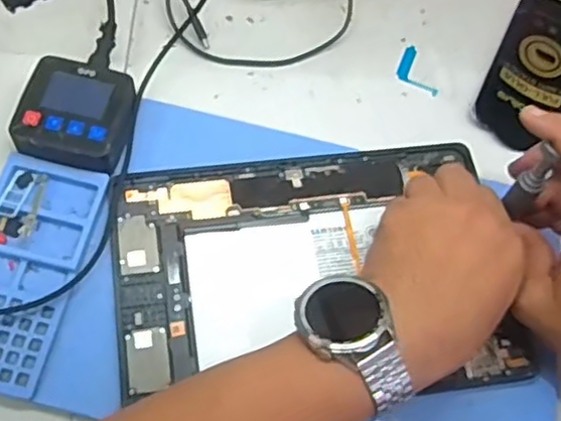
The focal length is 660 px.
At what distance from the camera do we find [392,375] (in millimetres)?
327

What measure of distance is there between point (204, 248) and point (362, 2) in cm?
24.4

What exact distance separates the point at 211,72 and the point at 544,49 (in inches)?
10.69

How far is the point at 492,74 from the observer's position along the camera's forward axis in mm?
521

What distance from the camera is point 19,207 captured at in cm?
42.6

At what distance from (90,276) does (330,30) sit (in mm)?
265

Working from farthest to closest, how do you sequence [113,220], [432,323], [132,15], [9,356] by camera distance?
[132,15] → [113,220] → [9,356] → [432,323]

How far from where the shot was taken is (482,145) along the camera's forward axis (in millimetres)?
489

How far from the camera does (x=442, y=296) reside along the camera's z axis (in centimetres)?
35.2

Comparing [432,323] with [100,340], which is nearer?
[432,323]

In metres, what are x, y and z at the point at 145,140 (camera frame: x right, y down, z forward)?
(-0.094, -0.049, 0.456)

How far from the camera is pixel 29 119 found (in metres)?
0.428

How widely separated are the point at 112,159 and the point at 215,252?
9.4cm

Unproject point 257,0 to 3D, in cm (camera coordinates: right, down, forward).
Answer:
(-1.9, -17.1, 53.4)

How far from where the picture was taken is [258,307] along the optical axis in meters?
0.425

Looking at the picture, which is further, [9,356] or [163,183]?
[163,183]

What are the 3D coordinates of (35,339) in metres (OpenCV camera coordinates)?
(-0.149, 0.079, 0.399)

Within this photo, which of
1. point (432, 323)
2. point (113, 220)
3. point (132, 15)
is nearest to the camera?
point (432, 323)

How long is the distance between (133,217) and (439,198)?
0.196 m

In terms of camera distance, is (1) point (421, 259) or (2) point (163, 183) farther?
(2) point (163, 183)

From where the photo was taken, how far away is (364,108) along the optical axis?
50.8cm

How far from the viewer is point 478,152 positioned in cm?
48.5

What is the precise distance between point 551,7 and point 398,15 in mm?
138
